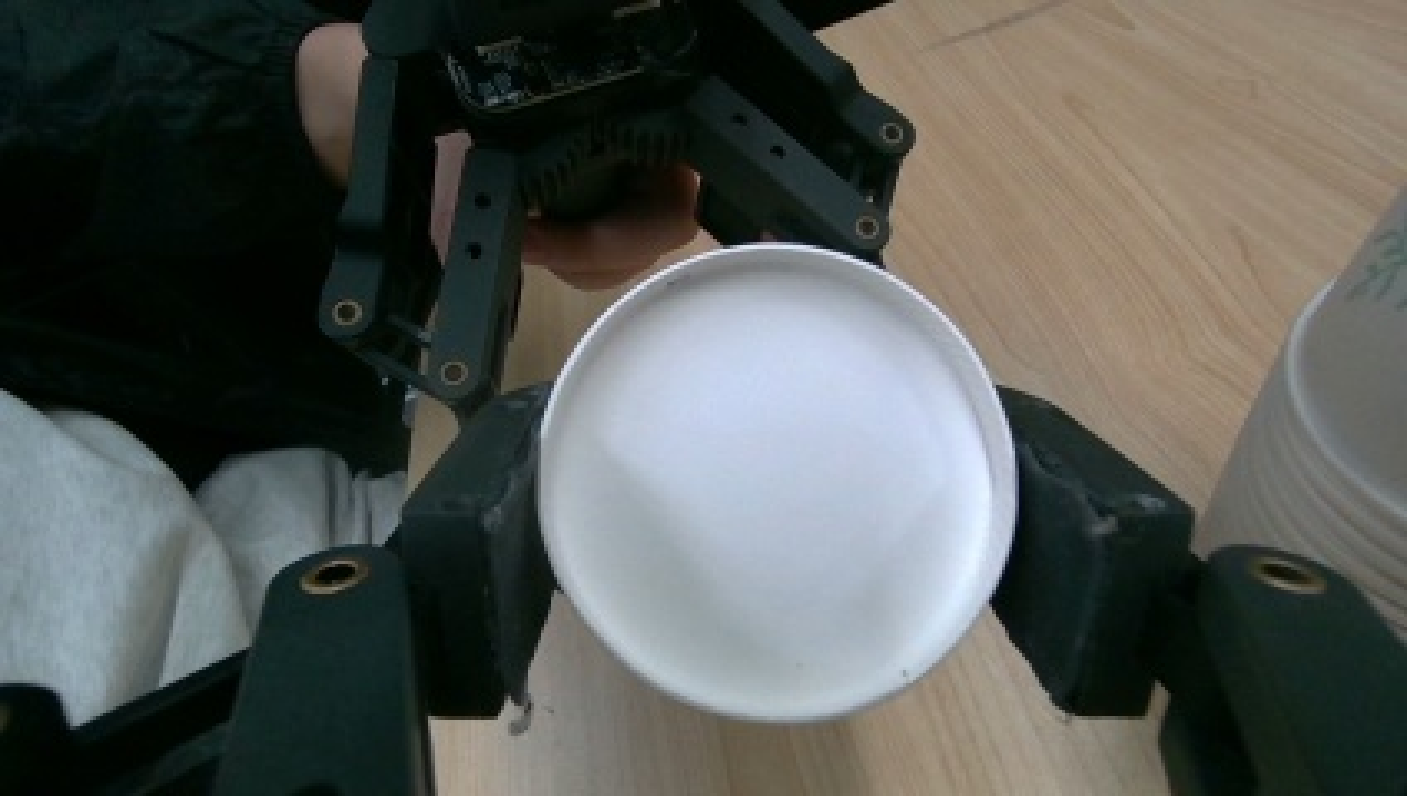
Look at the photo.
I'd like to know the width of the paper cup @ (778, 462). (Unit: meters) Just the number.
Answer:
0.053
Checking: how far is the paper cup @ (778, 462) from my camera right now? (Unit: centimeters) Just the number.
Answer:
8.1
